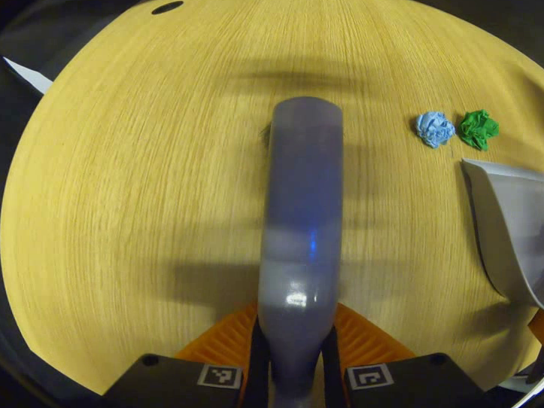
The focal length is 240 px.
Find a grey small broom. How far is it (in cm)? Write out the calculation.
Pixel: (301, 207)
Edges: (258, 281), (338, 286)
Size in the image = √((338 − 258)² + (286 − 281)²) = 80 px
True size ≈ 3.5 cm
Distance from the camera = focal length × true size / size in the image = 240 × 3.5 / 80 = 10.5 cm
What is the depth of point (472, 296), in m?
0.142
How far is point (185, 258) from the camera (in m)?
0.143
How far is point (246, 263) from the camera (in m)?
0.144
